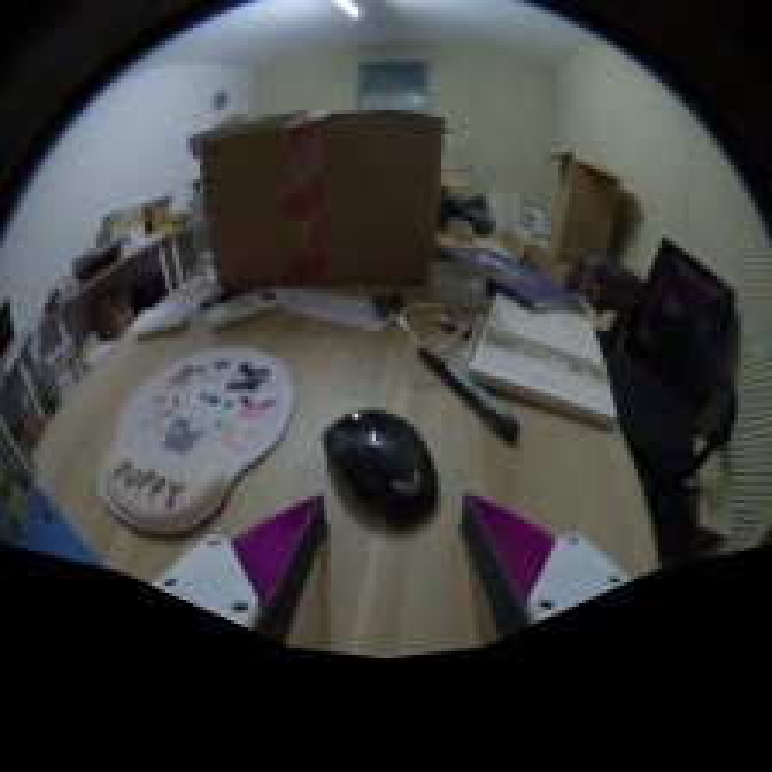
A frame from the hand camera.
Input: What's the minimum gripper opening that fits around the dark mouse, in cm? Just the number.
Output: 6.0
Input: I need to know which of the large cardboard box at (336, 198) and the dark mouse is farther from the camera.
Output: large cardboard box
